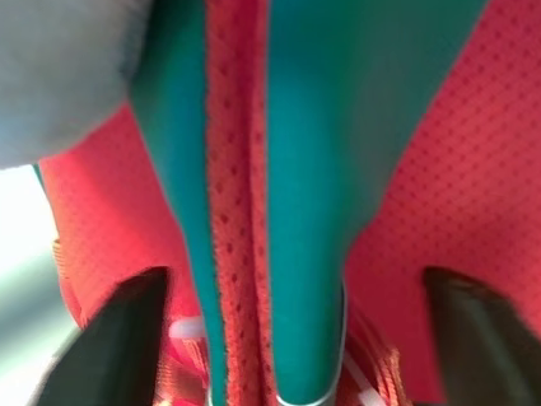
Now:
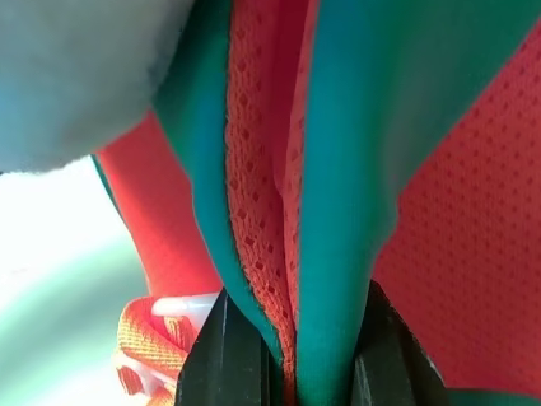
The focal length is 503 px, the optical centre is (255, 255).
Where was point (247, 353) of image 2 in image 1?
moved
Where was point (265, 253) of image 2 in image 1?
moved
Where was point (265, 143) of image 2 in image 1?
moved
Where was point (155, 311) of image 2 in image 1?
moved
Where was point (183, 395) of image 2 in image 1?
on the gripper
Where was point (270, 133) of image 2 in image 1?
moved
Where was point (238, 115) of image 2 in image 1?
moved
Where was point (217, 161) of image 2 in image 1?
moved
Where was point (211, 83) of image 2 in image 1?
moved
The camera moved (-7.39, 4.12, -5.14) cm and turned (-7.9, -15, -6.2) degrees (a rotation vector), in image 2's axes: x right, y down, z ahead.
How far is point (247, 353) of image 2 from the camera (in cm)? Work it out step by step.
In image 1: it moved, so can't triangulate
Estimated depth: about 8.6 cm
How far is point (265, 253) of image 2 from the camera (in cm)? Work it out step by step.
In image 1: it moved, so can't triangulate
Estimated depth: about 8.0 cm
